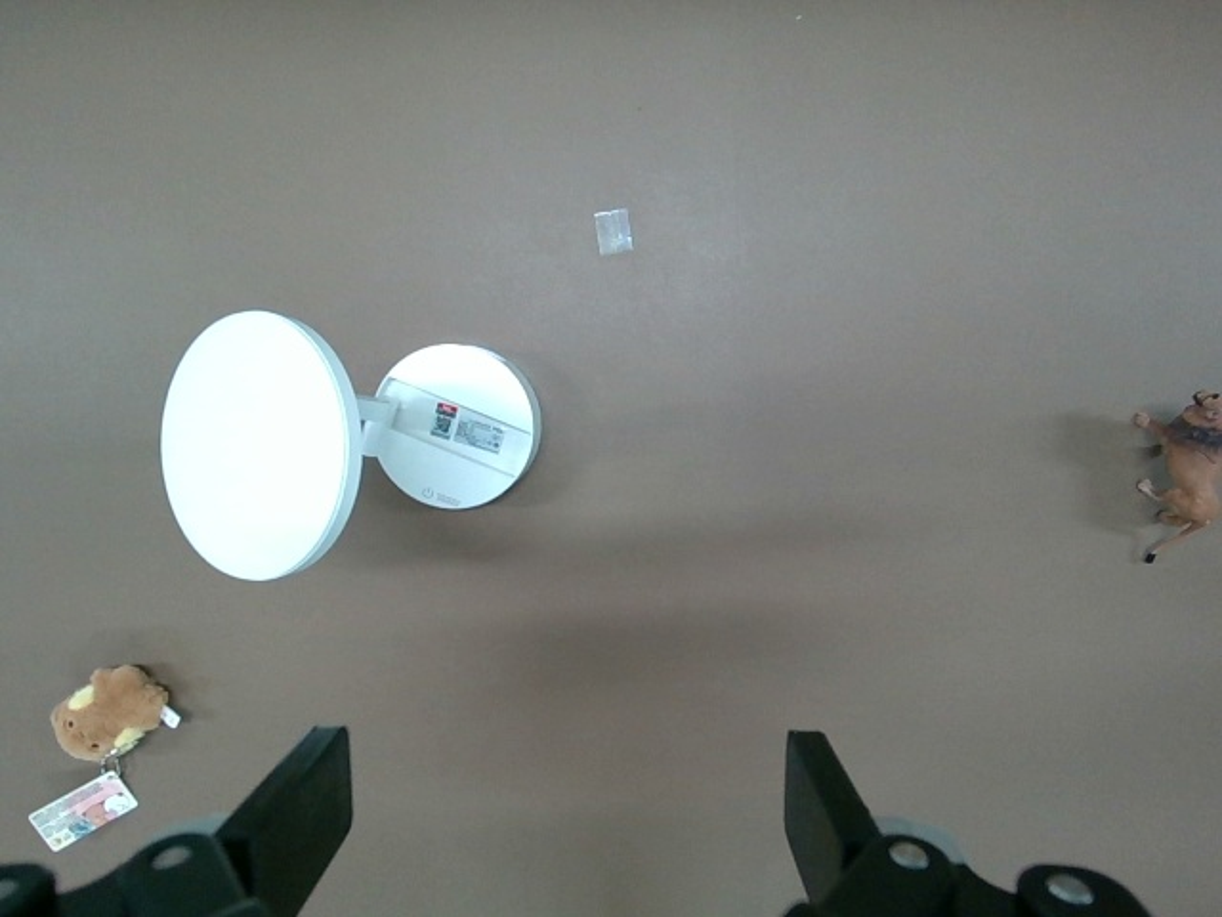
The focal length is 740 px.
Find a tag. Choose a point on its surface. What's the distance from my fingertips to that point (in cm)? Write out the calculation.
Where the fingertips would meet: pixel (570, 746), depth: about 16.4 cm
Tag: pixel (104, 801), depth: about 60.2 cm
Ahead = object depth - fingertip depth = 60.2 - 16.4 = 43.8 cm
Right of the fingertips: about -41.0 cm
Down from the fingertips: about 21.2 cm
Straight-line distance = sqrt(ahead^2 + right^2 + down^2) = sqrt(43.8^2 + (-41.0)^2 + 21.2^2) = 63.6 cm
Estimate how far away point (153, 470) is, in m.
0.567
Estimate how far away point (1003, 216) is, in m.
0.518
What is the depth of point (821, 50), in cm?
50.9
